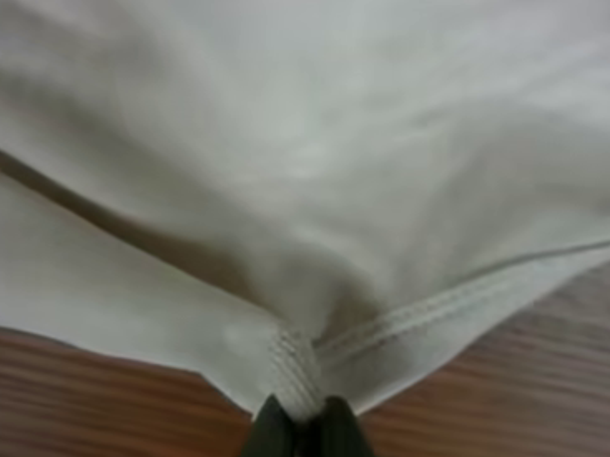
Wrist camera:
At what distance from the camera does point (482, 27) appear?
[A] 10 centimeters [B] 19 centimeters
A
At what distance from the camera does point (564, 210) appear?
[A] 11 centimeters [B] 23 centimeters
A
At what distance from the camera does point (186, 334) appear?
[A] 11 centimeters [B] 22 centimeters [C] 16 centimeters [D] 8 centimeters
C
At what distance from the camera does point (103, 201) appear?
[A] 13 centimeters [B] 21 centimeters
A
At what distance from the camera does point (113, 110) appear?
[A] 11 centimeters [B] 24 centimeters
A
